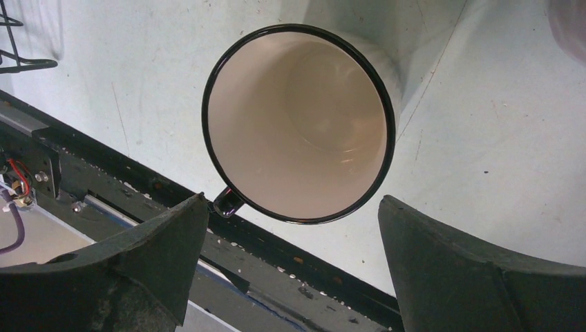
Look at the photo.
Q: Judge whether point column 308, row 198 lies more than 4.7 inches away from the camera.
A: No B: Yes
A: B
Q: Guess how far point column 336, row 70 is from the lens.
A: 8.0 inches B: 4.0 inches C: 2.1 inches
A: A
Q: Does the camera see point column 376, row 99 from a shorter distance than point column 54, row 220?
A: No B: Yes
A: B
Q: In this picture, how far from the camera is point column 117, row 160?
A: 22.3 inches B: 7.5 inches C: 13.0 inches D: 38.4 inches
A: C
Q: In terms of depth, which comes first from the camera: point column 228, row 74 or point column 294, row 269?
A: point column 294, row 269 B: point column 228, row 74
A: B
